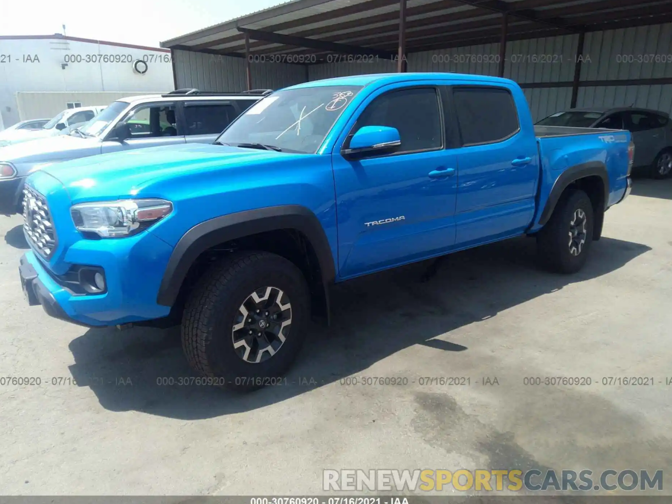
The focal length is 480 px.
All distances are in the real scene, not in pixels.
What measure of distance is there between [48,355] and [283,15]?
11167 millimetres

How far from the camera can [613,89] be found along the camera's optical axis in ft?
45.6

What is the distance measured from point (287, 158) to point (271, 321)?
3.42 ft

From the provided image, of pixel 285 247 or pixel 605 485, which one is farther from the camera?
pixel 285 247

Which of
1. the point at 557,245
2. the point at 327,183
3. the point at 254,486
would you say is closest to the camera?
the point at 254,486

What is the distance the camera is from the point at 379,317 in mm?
4225

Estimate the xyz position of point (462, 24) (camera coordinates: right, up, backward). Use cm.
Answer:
(355, 636, -1344)

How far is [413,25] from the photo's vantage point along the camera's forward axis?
13786 mm

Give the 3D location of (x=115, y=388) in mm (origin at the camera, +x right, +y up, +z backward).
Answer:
(-1450, -899, -3162)

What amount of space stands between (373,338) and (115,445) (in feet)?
6.44

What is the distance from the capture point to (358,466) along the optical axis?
2457 mm

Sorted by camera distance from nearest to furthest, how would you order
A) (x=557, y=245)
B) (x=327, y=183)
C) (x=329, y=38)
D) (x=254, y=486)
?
(x=254, y=486) < (x=327, y=183) < (x=557, y=245) < (x=329, y=38)

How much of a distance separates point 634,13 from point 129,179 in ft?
45.0

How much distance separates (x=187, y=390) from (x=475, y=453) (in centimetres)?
182

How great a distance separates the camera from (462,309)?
172 inches

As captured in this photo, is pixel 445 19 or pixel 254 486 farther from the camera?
pixel 445 19

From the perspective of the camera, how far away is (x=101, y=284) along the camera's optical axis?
2606mm

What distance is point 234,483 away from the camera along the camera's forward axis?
7.73 feet

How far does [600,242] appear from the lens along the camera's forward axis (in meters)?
6.48

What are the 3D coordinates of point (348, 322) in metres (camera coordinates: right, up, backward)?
(0.11, -0.60, -4.13)

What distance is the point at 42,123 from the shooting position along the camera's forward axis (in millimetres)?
16609

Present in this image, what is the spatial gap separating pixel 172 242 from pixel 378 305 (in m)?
2.33

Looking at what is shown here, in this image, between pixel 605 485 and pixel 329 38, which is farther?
pixel 329 38
